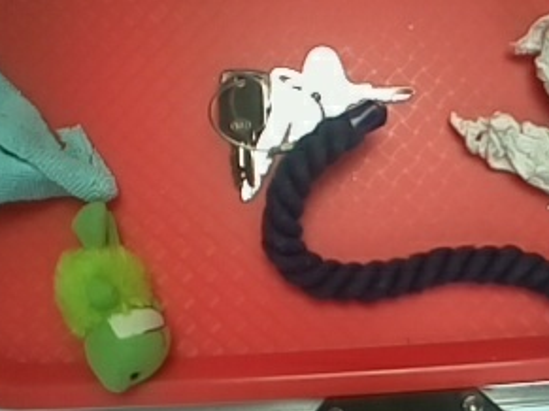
**Question:** Guess how far the green plush toy at (110,302) is from the lens. In cm, please. Tell me briefly.
**Answer:** The camera is 26.2 cm from the green plush toy at (110,302).

**Question:** Depth estimate for the surface at (148,89), please. In cm, please. Tell me briefly.
**Answer:** About 29.0 cm.

**Question:** Check whether the distance from the camera to the surface at (472,121) is below 12 cm. Yes or no?
**Answer:** No.

**Question:** How far is the surface at (472,121) located from the surface at (4,44) in cm? Tell me briefly.
**Answer:** They're about 21.5 cm apart.

**Question:** Range to the surface at (146,212) in cm? Tell me briefly.
**Answer:** 28.4 cm or so.

